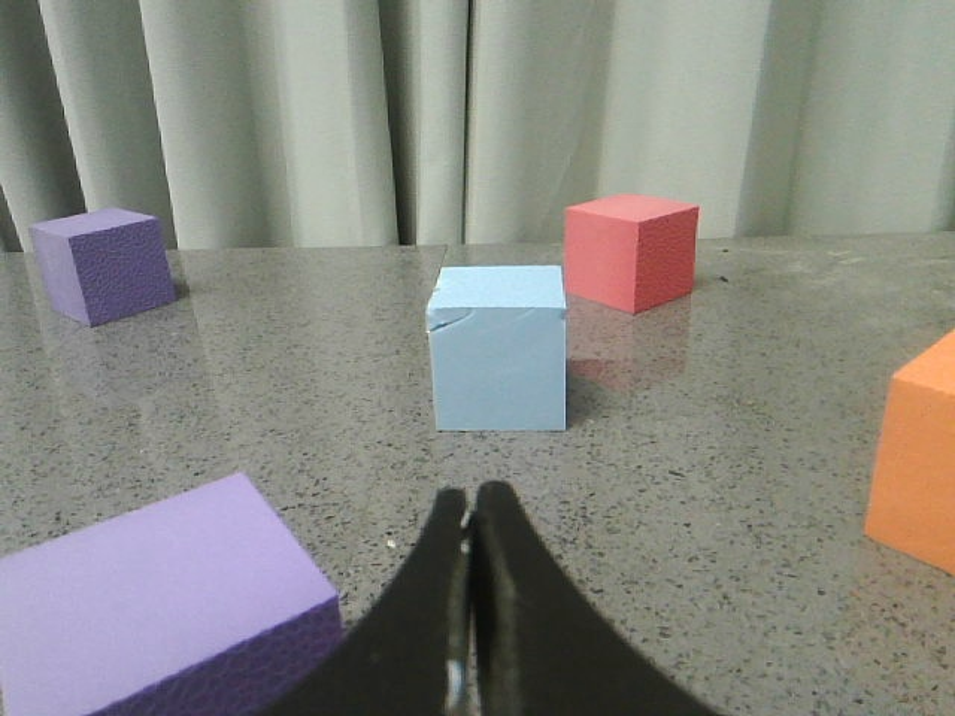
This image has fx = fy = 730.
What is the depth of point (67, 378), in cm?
40.8
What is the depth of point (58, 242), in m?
0.465
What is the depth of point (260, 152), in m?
0.640
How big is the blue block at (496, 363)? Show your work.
Actual size ≈ 8.0 cm
Edges: (496, 267), (496, 428)
Size in the image = 428 − 267 = 161 px
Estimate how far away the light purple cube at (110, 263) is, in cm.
46.7
